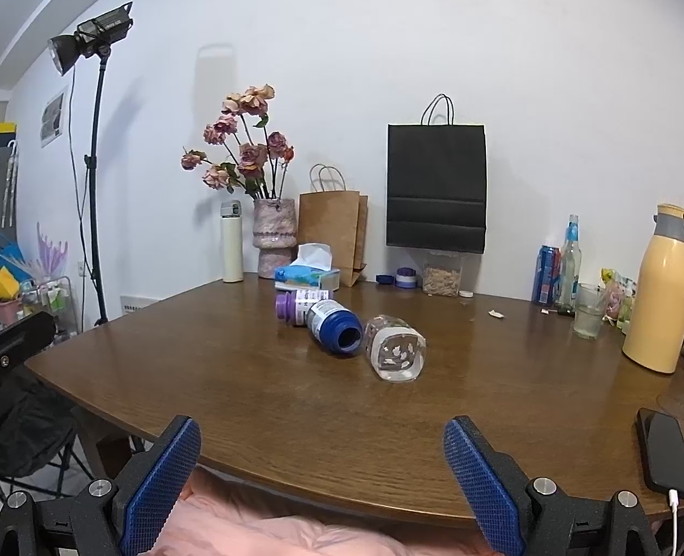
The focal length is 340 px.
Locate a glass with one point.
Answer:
(589, 318)

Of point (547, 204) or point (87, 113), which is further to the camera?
point (87, 113)

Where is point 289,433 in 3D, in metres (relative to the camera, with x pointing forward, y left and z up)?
(0.290, 0.050, -0.147)

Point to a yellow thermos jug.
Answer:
[658, 303]

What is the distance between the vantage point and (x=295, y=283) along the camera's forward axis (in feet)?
2.648

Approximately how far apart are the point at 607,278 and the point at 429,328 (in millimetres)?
616

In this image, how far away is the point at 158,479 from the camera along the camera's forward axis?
0.066 m

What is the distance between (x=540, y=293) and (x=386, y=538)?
2.655ft

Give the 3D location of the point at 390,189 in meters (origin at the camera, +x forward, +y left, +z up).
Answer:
(0.831, -0.124, 0.228)

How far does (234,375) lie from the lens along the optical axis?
399mm

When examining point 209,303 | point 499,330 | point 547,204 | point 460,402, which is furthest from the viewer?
point 547,204

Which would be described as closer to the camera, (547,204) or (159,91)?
(547,204)

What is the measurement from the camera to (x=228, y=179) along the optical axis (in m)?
0.908

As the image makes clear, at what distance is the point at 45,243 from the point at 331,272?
2048 mm

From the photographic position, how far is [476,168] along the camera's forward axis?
737 mm

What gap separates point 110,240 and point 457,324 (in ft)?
5.013

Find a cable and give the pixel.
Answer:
(674, 504)

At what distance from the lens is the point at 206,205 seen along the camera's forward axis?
1126mm

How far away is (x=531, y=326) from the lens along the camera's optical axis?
629mm

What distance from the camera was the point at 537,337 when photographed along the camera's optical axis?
566mm
